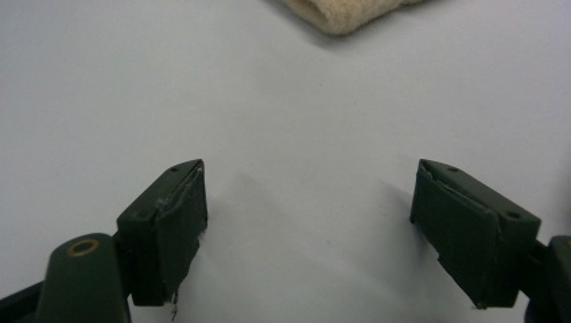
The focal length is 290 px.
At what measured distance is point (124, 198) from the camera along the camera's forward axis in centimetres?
11.2

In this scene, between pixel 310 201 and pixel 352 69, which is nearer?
pixel 310 201

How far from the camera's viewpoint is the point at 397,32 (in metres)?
0.155

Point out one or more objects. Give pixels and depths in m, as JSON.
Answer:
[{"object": "beige cuff", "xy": [344, 14], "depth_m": 0.137}]

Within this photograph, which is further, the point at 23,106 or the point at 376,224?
the point at 23,106

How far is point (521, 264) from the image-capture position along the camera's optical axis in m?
0.062

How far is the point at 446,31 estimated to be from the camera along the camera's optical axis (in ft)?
0.511

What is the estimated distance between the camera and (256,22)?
0.160 m

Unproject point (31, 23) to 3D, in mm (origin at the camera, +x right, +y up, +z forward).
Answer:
(-141, 77, 162)

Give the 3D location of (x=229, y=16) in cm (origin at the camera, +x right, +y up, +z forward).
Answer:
(-3.1, 8.0, 16.2)

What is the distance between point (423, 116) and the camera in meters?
0.130

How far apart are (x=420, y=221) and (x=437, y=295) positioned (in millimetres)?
30

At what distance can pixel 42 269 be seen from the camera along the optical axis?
100mm

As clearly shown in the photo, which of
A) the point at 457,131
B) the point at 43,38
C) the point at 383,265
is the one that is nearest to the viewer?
the point at 383,265

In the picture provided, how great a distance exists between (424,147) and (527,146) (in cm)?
4.4

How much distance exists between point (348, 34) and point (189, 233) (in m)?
0.130

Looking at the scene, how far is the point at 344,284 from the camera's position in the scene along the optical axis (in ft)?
0.324

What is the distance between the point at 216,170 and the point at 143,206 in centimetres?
5.3
